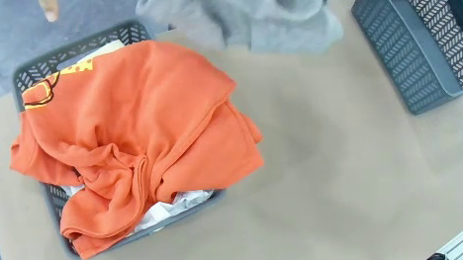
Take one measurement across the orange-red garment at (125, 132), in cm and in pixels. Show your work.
True size: about 19.6 cm
Edges: (89, 60), (161, 201)
Apparent size = sqrt((161 - 89)^2 + (201 - 60)^2) = 158 px
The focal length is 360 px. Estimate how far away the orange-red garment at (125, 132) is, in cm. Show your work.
Distance from the camera = focal length * true size / apparent size = 360 * 19.6 / 158 = 44.7 cm
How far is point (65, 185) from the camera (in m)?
0.444
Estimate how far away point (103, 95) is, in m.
0.418
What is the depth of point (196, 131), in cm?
41.2
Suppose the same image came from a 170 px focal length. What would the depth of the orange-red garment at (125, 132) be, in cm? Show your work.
Distance from the camera = focal length * true size / apparent size = 170 * 19.6 / 158 = 21.1 cm
